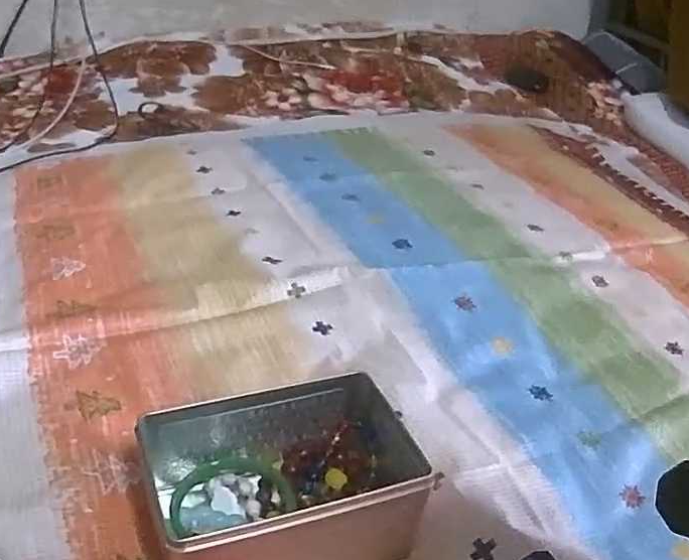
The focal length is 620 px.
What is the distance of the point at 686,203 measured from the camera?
0.91 metres

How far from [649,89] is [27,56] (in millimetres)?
1270

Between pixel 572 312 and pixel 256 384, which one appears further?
pixel 572 312

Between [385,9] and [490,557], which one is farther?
[385,9]

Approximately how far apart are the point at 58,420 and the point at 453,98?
937 mm

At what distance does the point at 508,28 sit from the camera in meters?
1.37

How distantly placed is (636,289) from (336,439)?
43.0 cm

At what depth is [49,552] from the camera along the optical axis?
29.0 cm

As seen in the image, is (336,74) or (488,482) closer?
(488,482)

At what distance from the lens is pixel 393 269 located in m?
0.57

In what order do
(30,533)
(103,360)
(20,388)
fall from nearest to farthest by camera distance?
(30,533), (20,388), (103,360)

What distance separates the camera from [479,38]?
1.31 meters

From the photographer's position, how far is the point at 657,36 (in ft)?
4.14

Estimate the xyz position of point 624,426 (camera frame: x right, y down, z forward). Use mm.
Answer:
(224, 106, 446)

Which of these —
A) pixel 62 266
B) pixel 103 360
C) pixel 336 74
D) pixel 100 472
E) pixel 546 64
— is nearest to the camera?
pixel 100 472

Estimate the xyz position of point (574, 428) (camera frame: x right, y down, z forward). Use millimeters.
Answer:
(177, 105, 438)

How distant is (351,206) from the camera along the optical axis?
2.311 feet

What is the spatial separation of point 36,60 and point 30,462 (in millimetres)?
908

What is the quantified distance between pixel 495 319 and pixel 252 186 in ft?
1.10

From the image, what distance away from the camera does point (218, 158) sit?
788 mm

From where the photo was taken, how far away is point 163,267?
1.843 feet

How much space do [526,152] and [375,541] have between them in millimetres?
794

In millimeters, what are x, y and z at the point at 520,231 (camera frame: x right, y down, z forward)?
(207, -62, 712)
